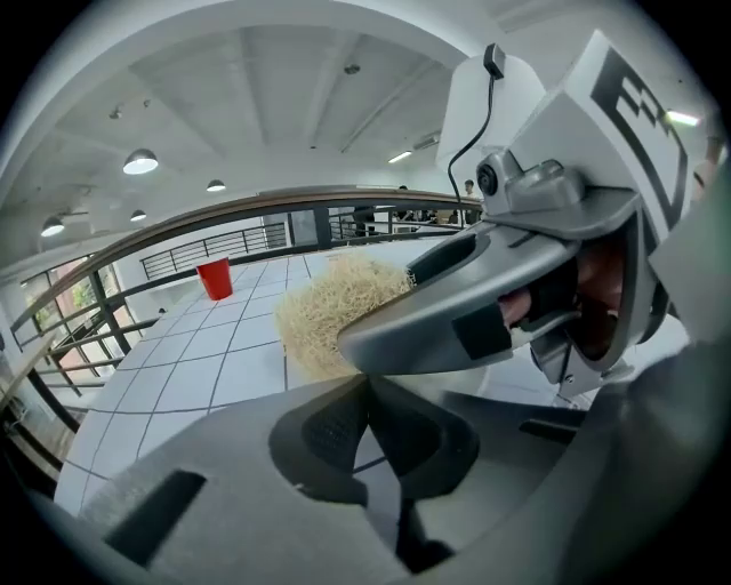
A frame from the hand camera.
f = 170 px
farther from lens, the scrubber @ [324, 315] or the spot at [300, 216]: The spot at [300, 216].
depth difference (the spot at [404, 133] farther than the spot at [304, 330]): 3869 mm.
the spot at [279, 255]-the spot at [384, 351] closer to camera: The spot at [384, 351].
